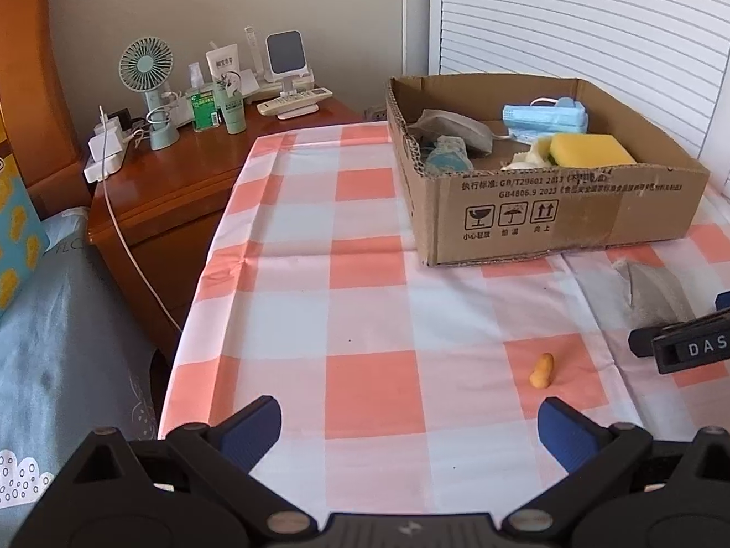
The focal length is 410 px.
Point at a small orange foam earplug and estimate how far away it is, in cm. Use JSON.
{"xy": [541, 377], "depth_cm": 22.9}
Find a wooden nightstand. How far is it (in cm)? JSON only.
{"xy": [170, 197], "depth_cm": 49.6}
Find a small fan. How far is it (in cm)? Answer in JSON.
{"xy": [145, 65], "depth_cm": 51.1}
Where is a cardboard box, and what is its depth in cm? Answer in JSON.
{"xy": [483, 215], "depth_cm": 26.9}
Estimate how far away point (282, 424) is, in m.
0.218
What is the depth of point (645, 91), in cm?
50.3
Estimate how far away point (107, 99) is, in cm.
62.5
